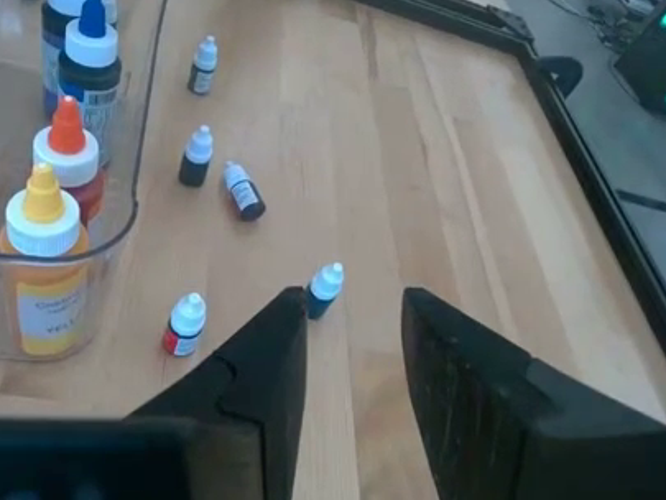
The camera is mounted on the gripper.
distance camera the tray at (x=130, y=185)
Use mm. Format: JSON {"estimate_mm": 342}
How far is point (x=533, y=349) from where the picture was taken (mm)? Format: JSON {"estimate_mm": 400}
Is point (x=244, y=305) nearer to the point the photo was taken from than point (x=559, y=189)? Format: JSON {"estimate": true}
